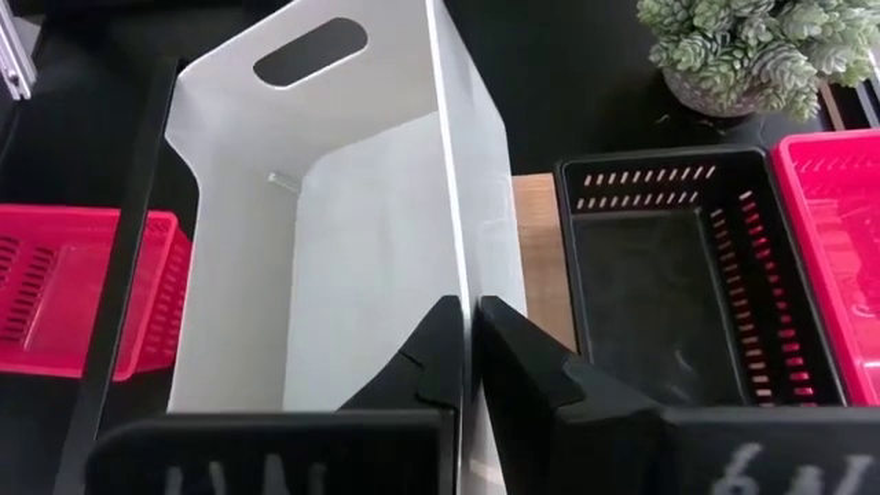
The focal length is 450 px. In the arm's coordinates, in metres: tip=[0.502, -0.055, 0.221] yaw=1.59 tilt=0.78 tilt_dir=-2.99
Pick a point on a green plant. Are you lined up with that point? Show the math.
Green plant: at (759, 48)
Going straight down, the gripper lands at: (495, 404)
Error right in the picture ≈ 0.169 m
Error up in the picture ≈ 0.195 m
Picture right, in the arm's axes = (cos(yaw), sin(yaw)) = (cos(1.59), sin(1.59)) = (-0.019, 1.000)
Picture up, in the arm's axes = (-sin(yaw), cos(yaw)) = (-1.000, -0.019)
Move = error right · picture right + error up · picture up = 0.169 · (-0.019, 1.000) + 0.195 · (-1.000, -0.019) = (-0.198, 0.165) m
New position = tip + move = (0.502, -0.055) + (-0.198, 0.165) = (0.304, 0.110) m
Length of the move = √((-0.198)² + 0.165²) = 0.258 m
Lined up (within 0.02 m)? 0.258 ≥ 0.02, so no
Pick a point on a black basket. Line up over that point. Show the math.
Black basket: at (697, 323)
Going straight down, the gripper lands at: (495, 404)
Error right in the picture ≈ 0.125 m
Error up in the picture ≈ 0.044 m
Picture right, in the arm's axes = (cos(yaw), sin(yaw)) = (cos(1.59), sin(1.59)) = (-0.019, 1.000)
Picture up, in the arm's axes = (-sin(yaw), cos(yaw)) = (-1.000, -0.019)
Move = error right · picture right + error up · picture up = 0.125 · (-0.019, 1.000) + 0.044 · (-1.000, -0.019) = (-0.046, 0.124) m
New position = tip + move = (0.502, -0.055) + (-0.046, 0.124) = (0.456, 0.069) m
Length of the move = √((-0.046)² + 0.124²) = 0.132 m
Lined up to begin with (within 0.02 m)? 0.132 ≥ 0.02, so no
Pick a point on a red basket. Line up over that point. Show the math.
Red basket: at (57, 238)
Going straight down, the gripper lands at: (495, 404)
Error right in the picture ≈ -0.343 m
Error up in the picture ≈ 0.123 m
Picture right, in the arm's axes = (cos(yaw), sin(yaw)) = (cos(1.59), sin(1.59)) = (-0.019, 1.000)
Picture up, in the arm's axes = (-sin(yaw), cos(yaw)) = (-1.000, -0.019)
Move = error right · picture right + error up · picture up = -0.343 · (-0.019, 1.000) + 0.123 · (-1.000, -0.019) = (-0.116, -0.345) m
New position = tip + move = (0.502, -0.055) + (-0.116, -0.345) = (0.386, -0.400) m
Length of the move = √((-0.116)² + (-0.345)²) = 0.364 m
Lined up to begin with (within 0.02 m)? 0.364 ≥ 0.02, so no
